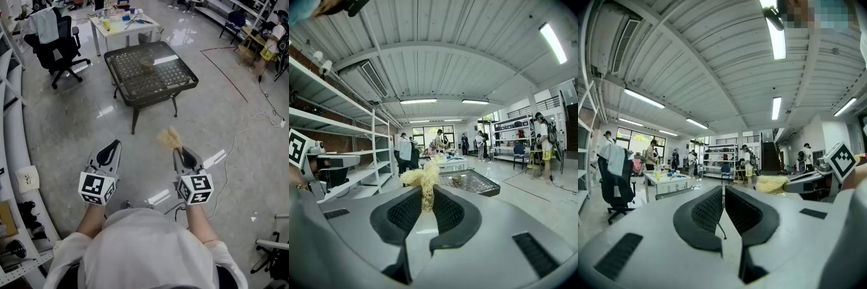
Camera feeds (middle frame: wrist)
the spot at (381, 192) range from camera = 1.68 m.
nearer of the spot at (437, 124) and the bowl at (456, 179) = The bowl at (456, 179).
camera depth of the spot at (397, 75) = 1.70 m.
